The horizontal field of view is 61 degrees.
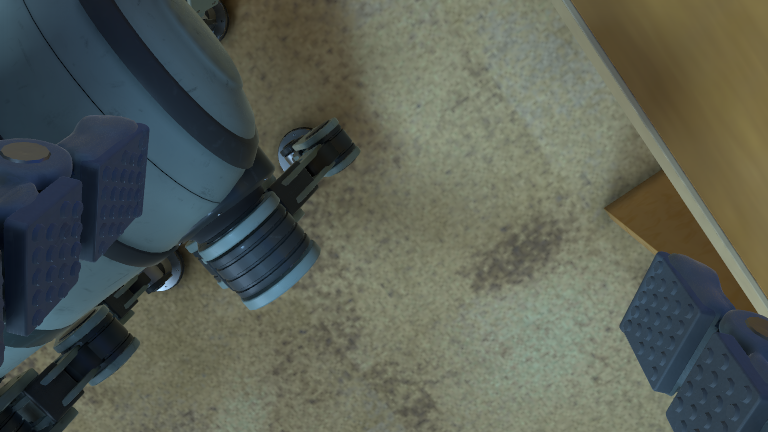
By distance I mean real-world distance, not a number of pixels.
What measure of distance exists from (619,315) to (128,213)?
114.3cm

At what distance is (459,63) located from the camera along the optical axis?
107.5cm

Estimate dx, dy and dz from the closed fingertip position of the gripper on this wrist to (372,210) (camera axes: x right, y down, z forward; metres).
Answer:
(-0.024, -0.013, 0.992)

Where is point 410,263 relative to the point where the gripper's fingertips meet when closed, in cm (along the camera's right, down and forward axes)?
(4.4, 8.2, 101.1)

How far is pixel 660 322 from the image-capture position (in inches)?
5.54

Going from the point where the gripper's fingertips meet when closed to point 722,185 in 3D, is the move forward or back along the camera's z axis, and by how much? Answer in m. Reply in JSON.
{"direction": "forward", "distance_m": 0.206}

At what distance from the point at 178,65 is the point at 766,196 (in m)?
0.408

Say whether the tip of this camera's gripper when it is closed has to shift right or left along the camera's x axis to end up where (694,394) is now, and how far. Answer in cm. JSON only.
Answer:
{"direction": "right", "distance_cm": 5.6}

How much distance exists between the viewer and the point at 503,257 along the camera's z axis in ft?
3.769

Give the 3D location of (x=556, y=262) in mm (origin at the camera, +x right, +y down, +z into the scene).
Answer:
(305, 82, 1146)

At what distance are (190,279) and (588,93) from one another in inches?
30.44

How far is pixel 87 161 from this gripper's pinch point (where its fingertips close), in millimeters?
67

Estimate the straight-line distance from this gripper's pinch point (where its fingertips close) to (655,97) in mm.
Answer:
252

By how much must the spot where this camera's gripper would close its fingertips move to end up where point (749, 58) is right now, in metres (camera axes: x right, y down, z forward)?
(0.188, -0.086, 0.190)

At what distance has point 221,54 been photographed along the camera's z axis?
561 mm

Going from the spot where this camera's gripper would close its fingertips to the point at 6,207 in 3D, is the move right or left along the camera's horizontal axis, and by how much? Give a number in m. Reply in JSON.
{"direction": "left", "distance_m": 0.062}

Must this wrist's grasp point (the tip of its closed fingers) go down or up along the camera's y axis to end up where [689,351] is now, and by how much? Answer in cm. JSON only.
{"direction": "down", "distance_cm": 2.4}

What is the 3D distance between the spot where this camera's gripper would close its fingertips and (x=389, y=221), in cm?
99.5

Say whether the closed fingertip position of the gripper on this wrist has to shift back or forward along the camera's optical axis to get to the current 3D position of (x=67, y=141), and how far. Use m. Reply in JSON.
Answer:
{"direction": "back", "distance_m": 0.025}

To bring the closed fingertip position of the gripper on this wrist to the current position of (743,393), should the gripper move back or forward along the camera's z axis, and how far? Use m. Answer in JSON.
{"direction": "back", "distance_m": 0.040}
